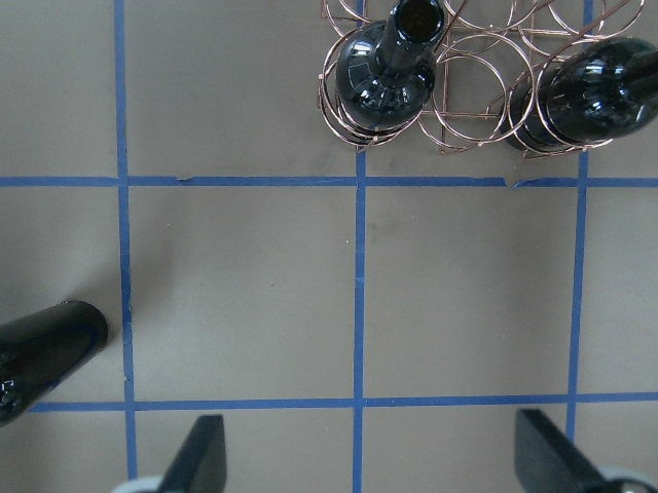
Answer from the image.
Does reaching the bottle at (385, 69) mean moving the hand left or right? right
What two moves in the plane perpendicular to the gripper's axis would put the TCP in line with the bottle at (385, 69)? right 21 millimeters, then up 157 millimeters
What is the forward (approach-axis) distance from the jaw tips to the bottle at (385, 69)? about 153 millimeters
